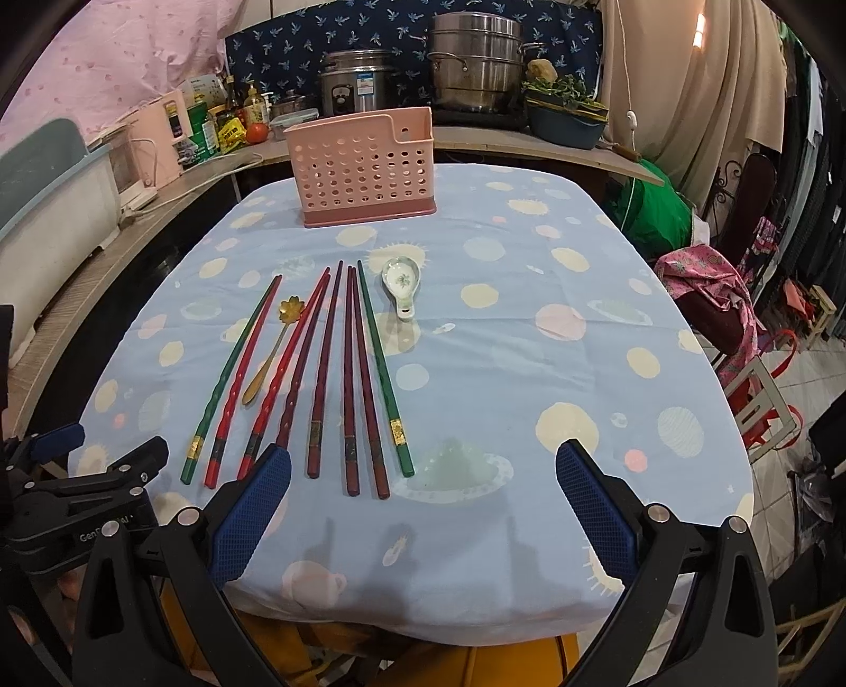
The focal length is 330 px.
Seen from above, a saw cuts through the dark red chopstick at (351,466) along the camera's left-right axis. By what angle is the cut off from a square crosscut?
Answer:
7 degrees
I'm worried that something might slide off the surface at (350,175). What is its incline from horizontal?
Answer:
90 degrees
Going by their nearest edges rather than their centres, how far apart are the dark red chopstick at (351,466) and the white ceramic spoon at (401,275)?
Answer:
3.0 centimetres
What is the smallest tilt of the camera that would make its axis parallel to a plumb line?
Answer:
42 degrees
